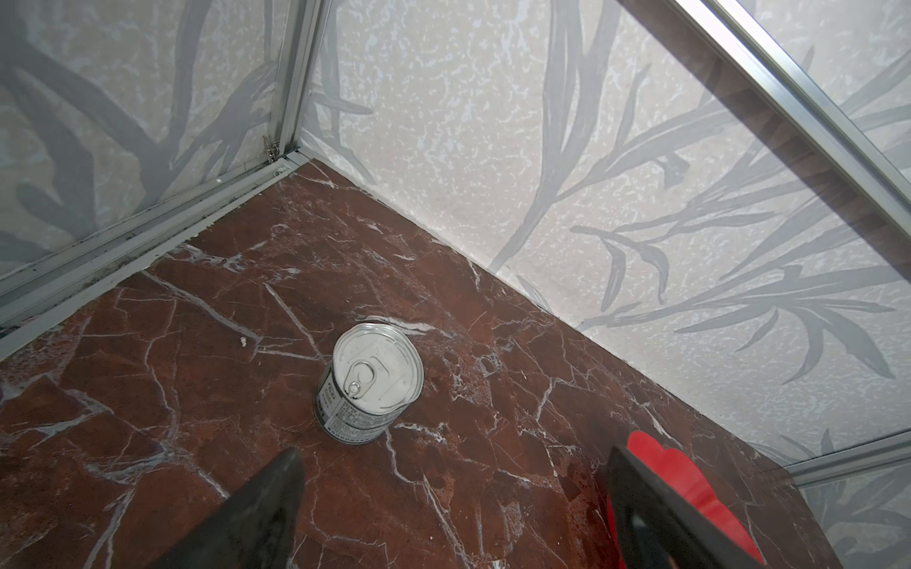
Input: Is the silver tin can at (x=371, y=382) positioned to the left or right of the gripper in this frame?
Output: left
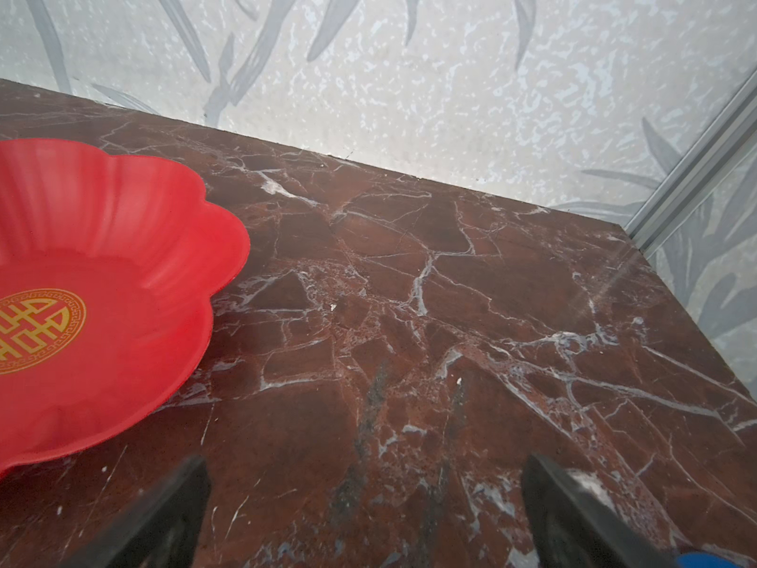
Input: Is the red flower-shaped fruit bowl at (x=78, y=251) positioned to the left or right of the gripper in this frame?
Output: left
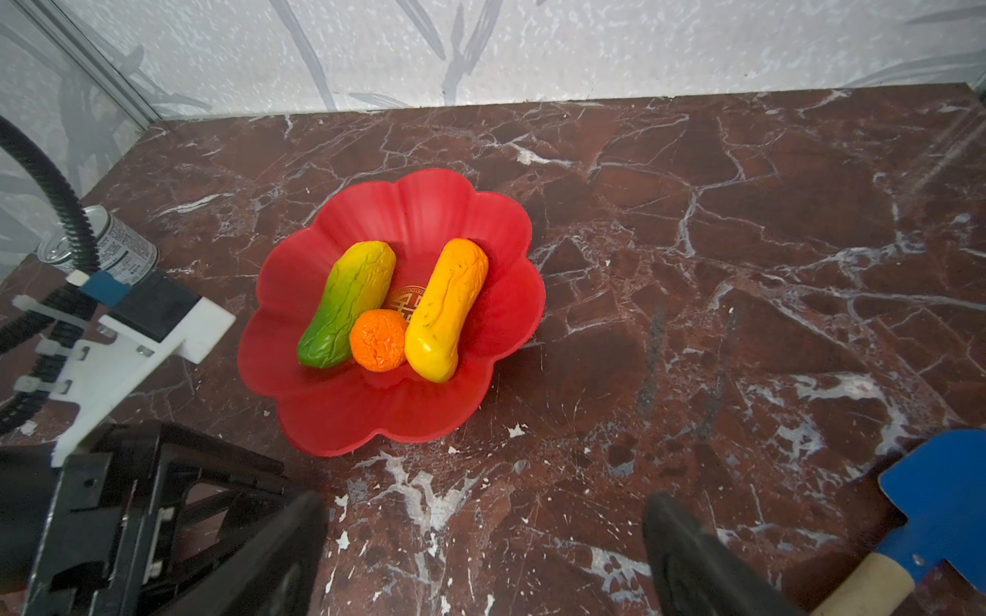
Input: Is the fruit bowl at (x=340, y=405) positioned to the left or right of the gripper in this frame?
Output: left
